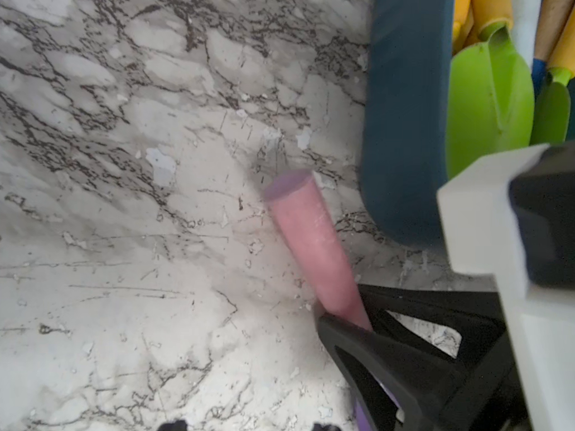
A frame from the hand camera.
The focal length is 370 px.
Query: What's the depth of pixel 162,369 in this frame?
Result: about 6.5 inches
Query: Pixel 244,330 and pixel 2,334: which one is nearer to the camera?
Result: pixel 2,334
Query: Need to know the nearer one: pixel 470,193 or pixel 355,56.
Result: pixel 470,193
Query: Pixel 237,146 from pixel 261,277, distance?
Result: about 2.5 inches
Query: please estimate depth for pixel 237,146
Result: about 7.5 inches
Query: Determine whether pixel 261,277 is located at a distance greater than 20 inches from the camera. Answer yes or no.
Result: no
